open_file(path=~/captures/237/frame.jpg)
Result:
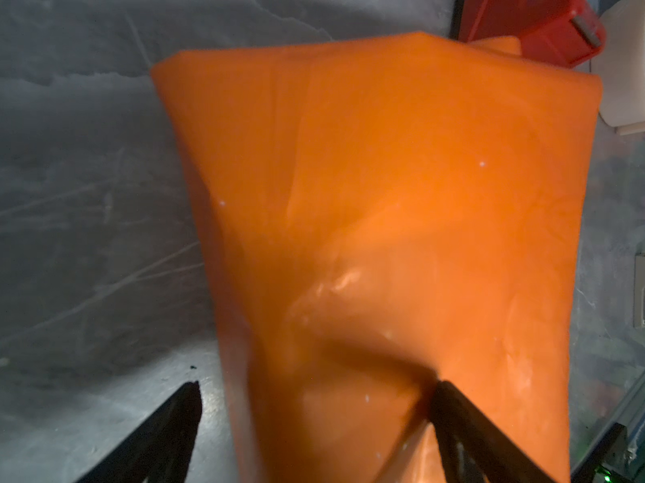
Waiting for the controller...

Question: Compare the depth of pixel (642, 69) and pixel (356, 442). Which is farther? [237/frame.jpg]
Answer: pixel (642, 69)

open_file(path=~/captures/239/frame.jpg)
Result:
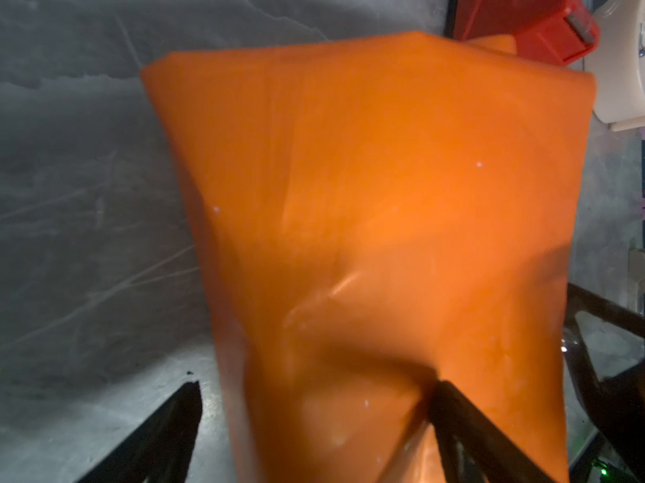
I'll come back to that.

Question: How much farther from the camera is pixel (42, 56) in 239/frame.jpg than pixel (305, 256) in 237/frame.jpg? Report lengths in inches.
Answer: 0.8

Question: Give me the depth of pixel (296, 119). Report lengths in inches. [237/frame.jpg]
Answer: 2.5

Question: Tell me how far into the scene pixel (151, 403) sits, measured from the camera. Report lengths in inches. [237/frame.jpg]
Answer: 4.3

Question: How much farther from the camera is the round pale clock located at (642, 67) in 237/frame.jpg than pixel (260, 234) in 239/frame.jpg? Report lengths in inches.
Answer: 7.1

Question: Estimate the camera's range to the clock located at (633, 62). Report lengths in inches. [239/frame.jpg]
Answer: 11.0

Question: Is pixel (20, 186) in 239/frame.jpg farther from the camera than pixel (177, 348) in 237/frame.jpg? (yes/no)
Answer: No.

